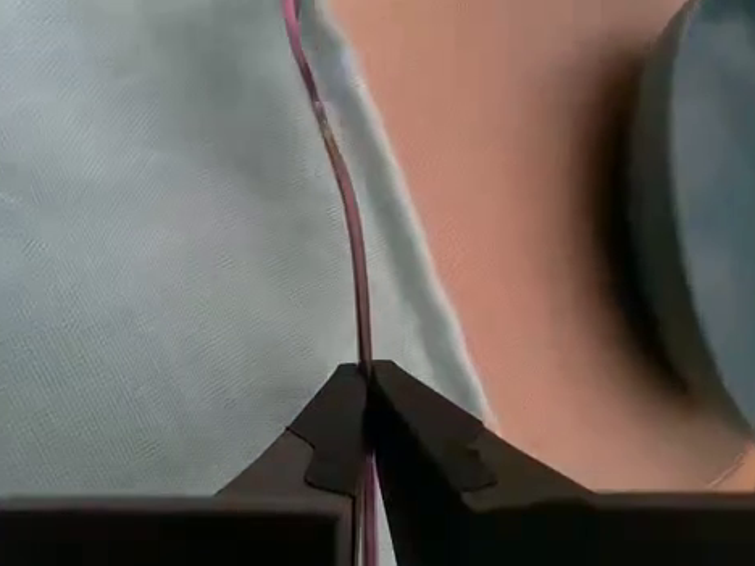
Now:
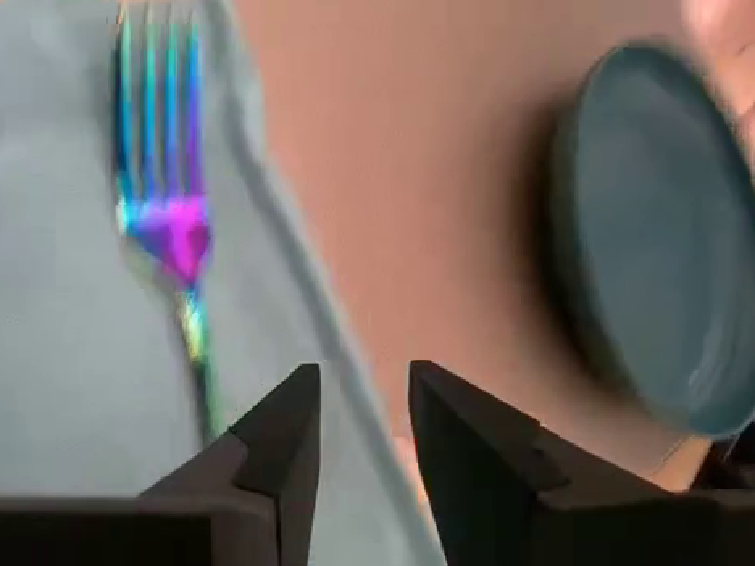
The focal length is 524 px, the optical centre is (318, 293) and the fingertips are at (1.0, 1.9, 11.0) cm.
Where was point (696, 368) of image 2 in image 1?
out of view
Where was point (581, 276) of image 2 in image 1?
[677, 251]
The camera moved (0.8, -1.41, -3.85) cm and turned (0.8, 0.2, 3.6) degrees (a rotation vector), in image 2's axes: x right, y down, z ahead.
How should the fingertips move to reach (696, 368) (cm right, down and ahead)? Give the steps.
In image 1: out of view, so can't triangulate
Depth: about 28.3 cm
Right of the camera: about 20.6 cm
Down from the camera: about 4.1 cm
From the fingertips = (right, down, depth) - fingertips = (20.6, 4.1, 28.3) - (1.0, 1.9, 11.0) = (19.6, 2.2, 17.3) cm
Is that point where the fingertips would close? no
